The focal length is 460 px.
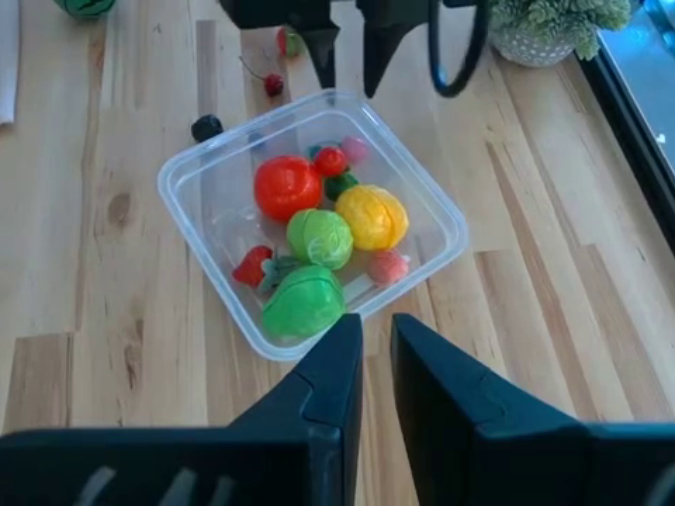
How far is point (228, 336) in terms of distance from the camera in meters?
0.336

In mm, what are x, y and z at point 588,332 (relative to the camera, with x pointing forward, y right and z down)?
(371, 205, 65)

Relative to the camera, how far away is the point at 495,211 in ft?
1.340

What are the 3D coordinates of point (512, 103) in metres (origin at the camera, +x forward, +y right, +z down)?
(0.466, 0.179, -0.153)

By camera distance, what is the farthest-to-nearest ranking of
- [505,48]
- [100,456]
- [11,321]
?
[505,48] → [11,321] → [100,456]

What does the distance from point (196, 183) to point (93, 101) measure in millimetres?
130

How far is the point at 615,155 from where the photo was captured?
451mm

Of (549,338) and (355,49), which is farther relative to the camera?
(355,49)

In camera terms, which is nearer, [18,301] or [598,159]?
[18,301]

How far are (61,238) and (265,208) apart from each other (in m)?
0.163

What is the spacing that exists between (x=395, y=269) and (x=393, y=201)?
0.055m

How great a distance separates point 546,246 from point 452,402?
0.376 metres

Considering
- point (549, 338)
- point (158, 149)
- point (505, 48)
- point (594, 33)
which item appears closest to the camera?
point (549, 338)

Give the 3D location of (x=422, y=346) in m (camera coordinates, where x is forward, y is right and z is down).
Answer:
(0.085, 0.016, 0.017)

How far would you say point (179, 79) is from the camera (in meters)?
0.430

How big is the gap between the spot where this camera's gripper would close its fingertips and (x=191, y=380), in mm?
251

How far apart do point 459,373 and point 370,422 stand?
267mm

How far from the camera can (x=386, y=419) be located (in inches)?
12.70

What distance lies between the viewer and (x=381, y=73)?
0.361 metres

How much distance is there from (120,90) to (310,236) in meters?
0.245

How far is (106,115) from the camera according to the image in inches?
15.93

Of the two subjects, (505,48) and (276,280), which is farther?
(505,48)

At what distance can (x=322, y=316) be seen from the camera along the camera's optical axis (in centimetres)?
30.2

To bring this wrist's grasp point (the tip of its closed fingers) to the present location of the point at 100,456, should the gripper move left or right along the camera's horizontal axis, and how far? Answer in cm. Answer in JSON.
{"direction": "left", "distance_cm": 2.8}

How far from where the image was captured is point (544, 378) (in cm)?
35.1

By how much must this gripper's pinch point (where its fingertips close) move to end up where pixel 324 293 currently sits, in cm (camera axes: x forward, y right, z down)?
(19.6, -1.9, 0.8)

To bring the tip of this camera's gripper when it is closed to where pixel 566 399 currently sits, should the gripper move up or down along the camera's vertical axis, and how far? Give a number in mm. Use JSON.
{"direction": "down", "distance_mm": 93}
